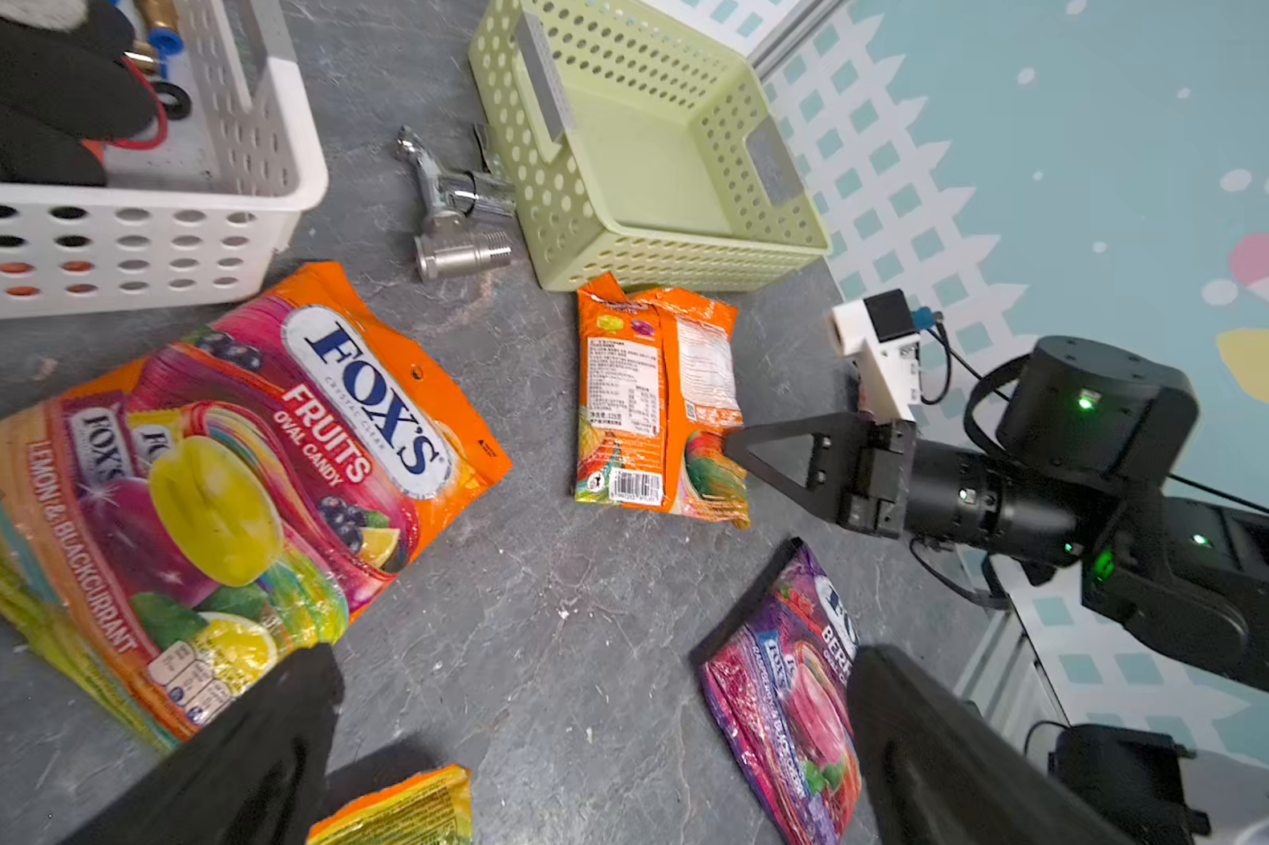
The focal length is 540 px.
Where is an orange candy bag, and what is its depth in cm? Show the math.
Pixel: (659, 410)
Opposite edges: (662, 510), (665, 288)
Apparent size = √((665 − 662)² + (510 − 288)²) = 222 px
Real size ≈ 15.7 cm
Depth = focal length × real size / apparent size = 540 × 15.7 / 222 = 38.2 cm
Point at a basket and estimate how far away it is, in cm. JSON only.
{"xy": [638, 146], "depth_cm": 50.2}
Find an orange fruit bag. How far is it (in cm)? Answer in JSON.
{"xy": [184, 517], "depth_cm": 18.5}
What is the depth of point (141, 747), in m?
0.18
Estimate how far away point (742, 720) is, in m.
0.32
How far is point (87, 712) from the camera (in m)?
0.18
